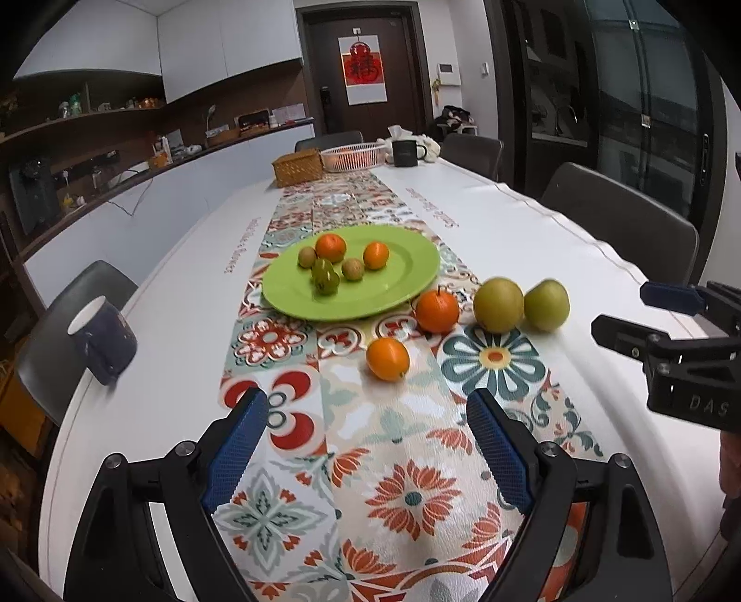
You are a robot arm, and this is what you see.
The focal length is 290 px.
the small orange at (x=388, y=358) physical width (cm): 3.4
the small orange at (x=388, y=358) camera distance (cm): 21.1
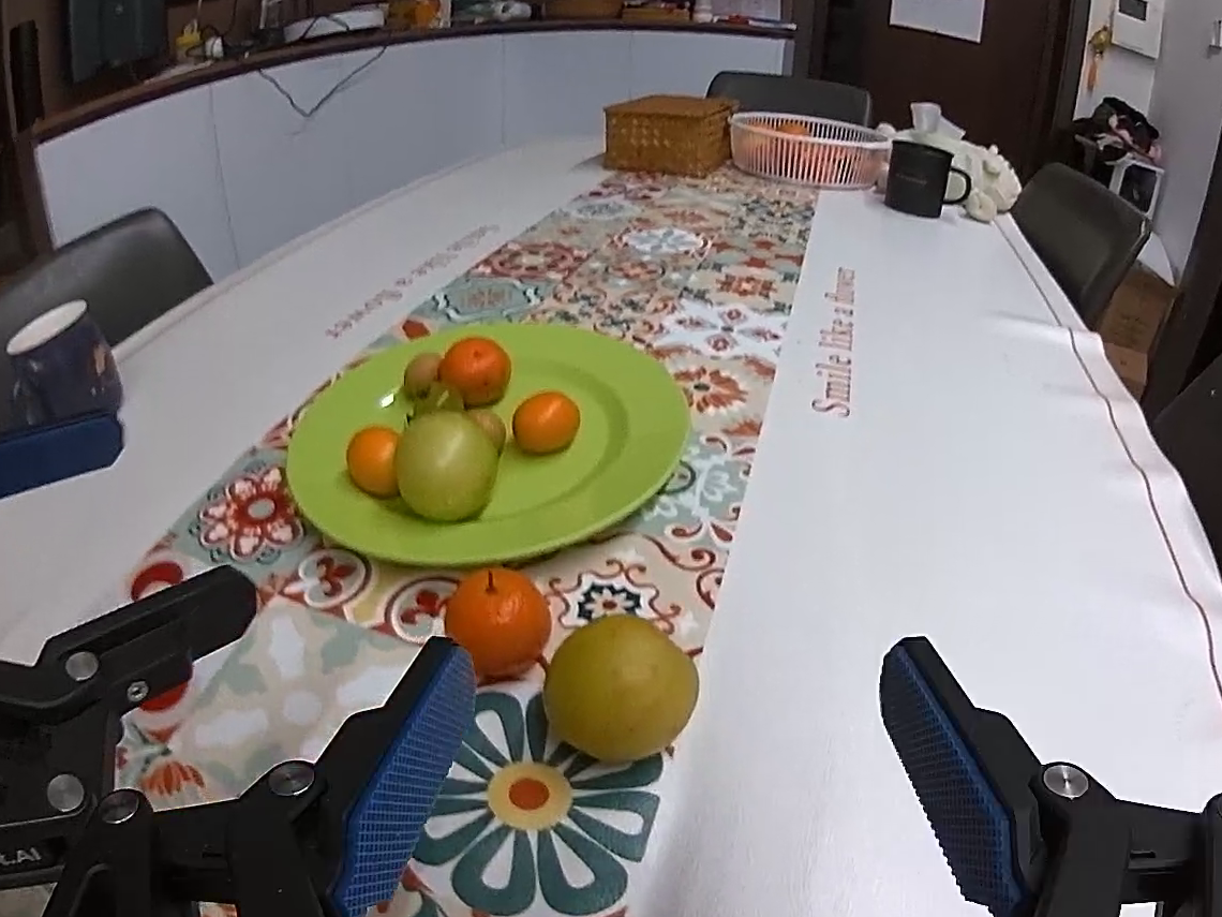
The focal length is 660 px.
the yellow-green pear at (x=621, y=686) physical width (cm): 4.9
the green plate at (x=626, y=422) camera distance (cm): 35.9
